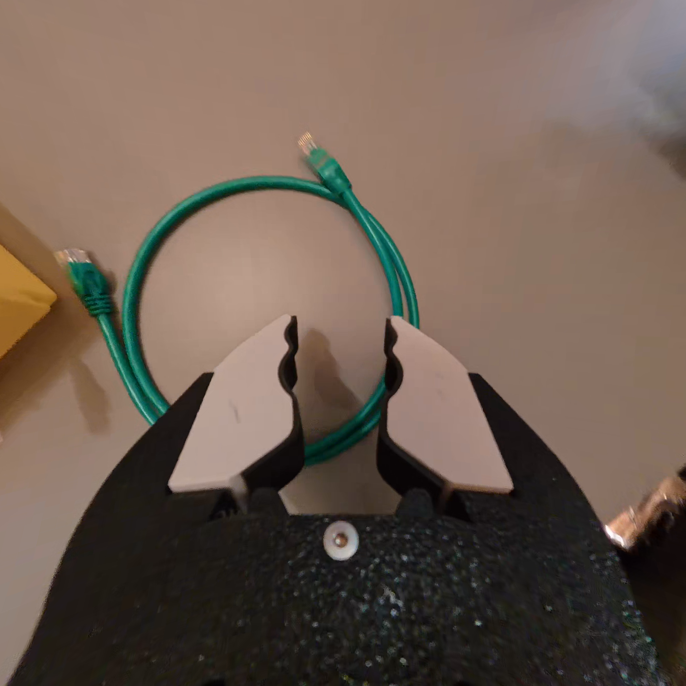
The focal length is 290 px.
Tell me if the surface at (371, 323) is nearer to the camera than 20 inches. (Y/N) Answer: Y
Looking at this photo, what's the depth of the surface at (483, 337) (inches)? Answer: The depth is 7.2 inches.
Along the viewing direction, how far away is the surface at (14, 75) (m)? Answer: It's 0.161 metres away.
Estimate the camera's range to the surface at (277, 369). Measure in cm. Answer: Roughly 9.3 centimetres from the viewpoint.
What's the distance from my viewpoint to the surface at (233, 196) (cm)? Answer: Estimated at 17.2 centimetres.
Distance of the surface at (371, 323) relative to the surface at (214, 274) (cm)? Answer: Straight line: 10.0 centimetres.
